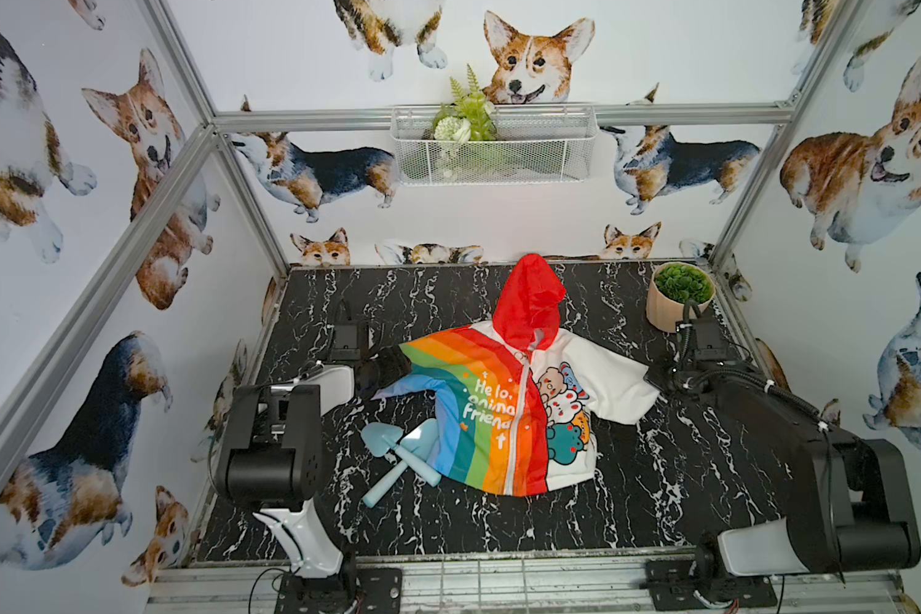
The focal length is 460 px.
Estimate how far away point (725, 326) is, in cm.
111.3
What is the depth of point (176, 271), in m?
0.832
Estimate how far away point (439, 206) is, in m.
1.158
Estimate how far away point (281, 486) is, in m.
0.484
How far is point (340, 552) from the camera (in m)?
0.656
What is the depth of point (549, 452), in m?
0.859
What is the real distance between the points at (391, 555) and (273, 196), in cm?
83.5
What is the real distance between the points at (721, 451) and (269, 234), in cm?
114.4
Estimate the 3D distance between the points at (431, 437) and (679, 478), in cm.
48.1
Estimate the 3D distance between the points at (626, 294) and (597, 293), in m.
0.073
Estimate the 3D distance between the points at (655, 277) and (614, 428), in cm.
36.3
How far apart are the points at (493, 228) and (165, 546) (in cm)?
94.6
